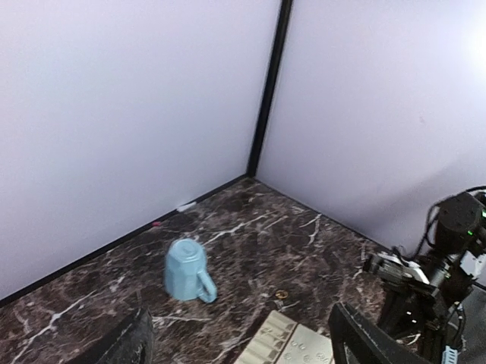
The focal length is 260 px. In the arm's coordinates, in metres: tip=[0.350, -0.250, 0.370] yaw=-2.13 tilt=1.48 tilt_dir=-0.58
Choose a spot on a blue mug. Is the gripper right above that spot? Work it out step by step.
Blue mug: pixel (187, 282)
Going straight down, the gripper lands: below the picture
Gap right in the picture ≈ -0.048 m
Gap up in the picture ≈ 0.247 m
Picture right, in the arm's axes = (cos(yaw), sin(yaw)) = (cos(-2.13), sin(-2.13)) = (-0.531, -0.848)
Picture up, in the arm's axes = (-sin(yaw), cos(yaw)) = (0.848, -0.531)
Move = gap right * picture right + gap up * picture up = -0.048 * (-0.531, -0.848) + 0.247 * (0.848, -0.531) = (0.235, -0.090) m
New position = tip + move = (0.350, -0.250) + (0.235, -0.090) = (0.585, -0.340) m
Length of the move = sqrt(0.235^2 + (-0.090)^2) = 0.252 m
Lined up (within 0.02 m)? 0.252 >= 0.02, so no
